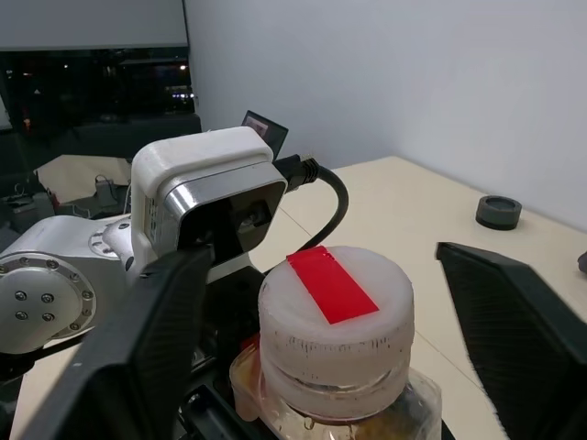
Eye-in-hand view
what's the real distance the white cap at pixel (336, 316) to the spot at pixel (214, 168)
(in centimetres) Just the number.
5.9
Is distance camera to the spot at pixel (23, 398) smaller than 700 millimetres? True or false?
True
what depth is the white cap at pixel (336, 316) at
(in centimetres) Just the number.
8.5
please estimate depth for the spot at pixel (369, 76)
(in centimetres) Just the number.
83.6
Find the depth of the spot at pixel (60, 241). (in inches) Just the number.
7.6
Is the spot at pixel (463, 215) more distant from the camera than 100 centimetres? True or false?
False
